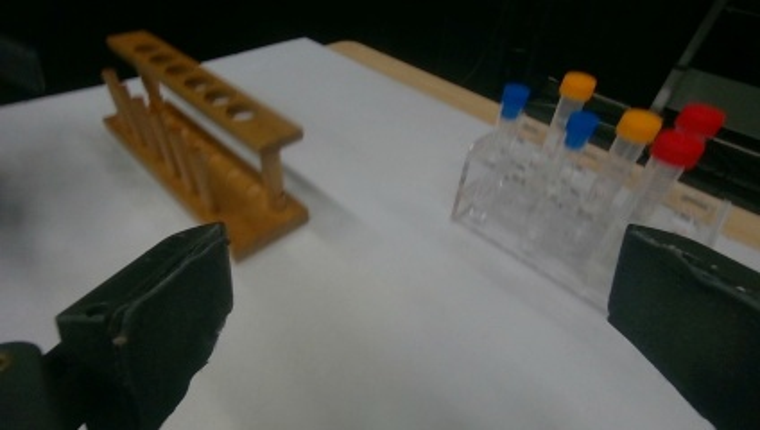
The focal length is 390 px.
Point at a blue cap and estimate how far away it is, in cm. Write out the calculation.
Pixel: (581, 120)
Endpoints: (573, 149), (586, 112)
Apparent span = √((586 − 573)² + (149 − 112)²) = 39 px
Real span ≈ 2.3 cm
Depth = focal length × real span / apparent span = 390 × 2.3 / 39 = 23.0 cm
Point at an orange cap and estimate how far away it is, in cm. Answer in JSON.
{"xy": [640, 124], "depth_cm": 22.4}
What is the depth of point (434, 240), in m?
0.312
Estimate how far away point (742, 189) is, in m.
1.496
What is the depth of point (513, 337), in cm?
25.1
